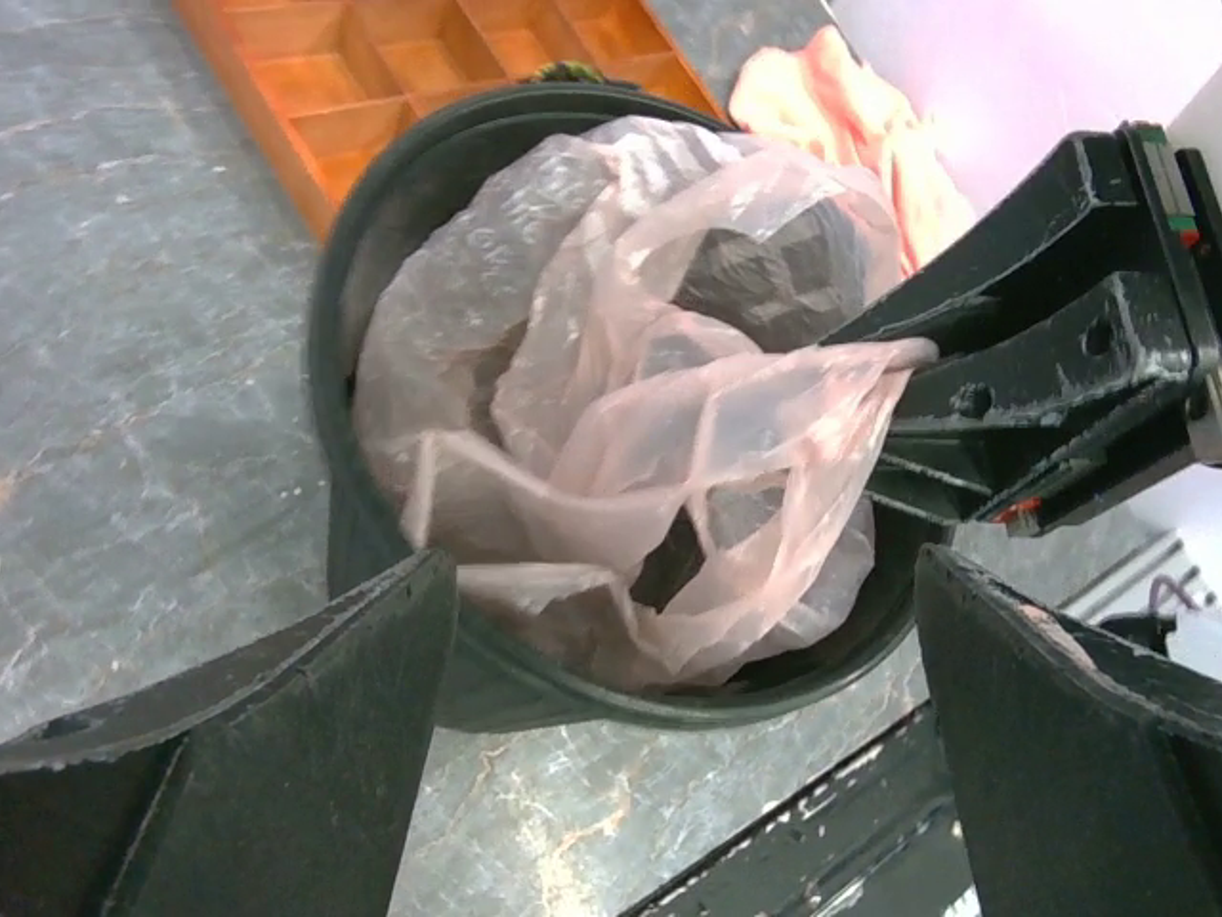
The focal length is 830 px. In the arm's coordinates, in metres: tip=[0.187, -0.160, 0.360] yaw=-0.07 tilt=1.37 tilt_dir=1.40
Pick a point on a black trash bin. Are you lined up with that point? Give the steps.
Black trash bin: at (789, 682)
Going straight down, the gripper lands at: (537, 665)
Error right in the image ≈ 0.083 m
Error up in the image ≈ 0.003 m
Image right, in the arm's axes = (cos(yaw), sin(yaw)) = (cos(-0.07), sin(-0.07)) = (0.998, -0.070)
Image up, in the arm's axes = (-sin(yaw), cos(yaw)) = (0.070, 0.998)
Move = error right × image right + error up × image up = 0.083 × (0.998, -0.070) + 0.003 × (0.070, 0.998) = (0.083, -0.003) m
New position = tip + move = (0.187, -0.160) + (0.083, -0.003) = (0.270, -0.163) m
Length of the move = √(0.083² + (-0.003)²) = 0.083 m
Lined up (within 0.02 m)? 0.083 ≥ 0.02, so no
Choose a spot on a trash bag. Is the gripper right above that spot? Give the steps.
Trash bag: at (621, 440)
Going straight down, the gripper lands at: (537, 665)
Error right in the image ≈ 0.016 m
Error up in the image ≈ 0.065 m
Image right, in the arm's axes = (cos(yaw), sin(yaw)) = (cos(-0.07), sin(-0.07)) = (0.998, -0.070)
Image up, in the arm's axes = (-sin(yaw), cos(yaw)) = (0.070, 0.998)
Move = error right × image right + error up × image up = 0.016 × (0.998, -0.070) + 0.065 × (0.070, 0.998) = (0.021, 0.064) m
New position = tip + move = (0.187, -0.160) + (0.021, 0.064) = (0.208, -0.096) m
Length of the move = √(0.021² + 0.064²) = 0.067 m
Lined up (within 0.02 m)? 0.067 ≥ 0.02, so no
